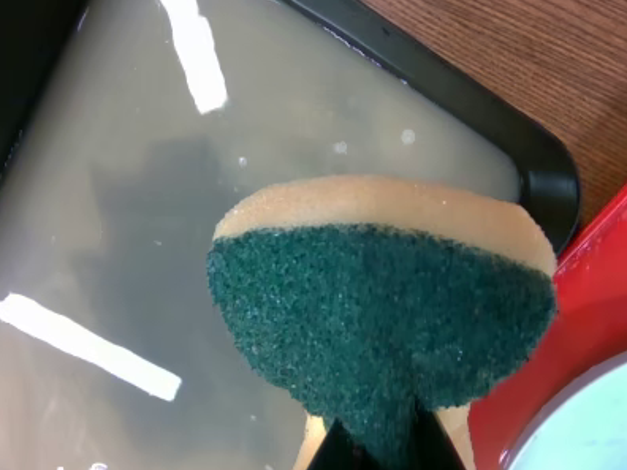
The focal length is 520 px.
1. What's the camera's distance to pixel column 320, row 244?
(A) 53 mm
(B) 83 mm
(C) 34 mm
B
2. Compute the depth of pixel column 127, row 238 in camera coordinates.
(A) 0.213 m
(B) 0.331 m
A
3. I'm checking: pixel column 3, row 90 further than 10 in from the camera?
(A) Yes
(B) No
B
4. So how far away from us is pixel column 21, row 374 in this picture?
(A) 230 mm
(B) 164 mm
A
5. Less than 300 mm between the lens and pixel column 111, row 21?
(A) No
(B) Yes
B
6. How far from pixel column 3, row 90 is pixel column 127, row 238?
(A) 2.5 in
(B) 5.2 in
A
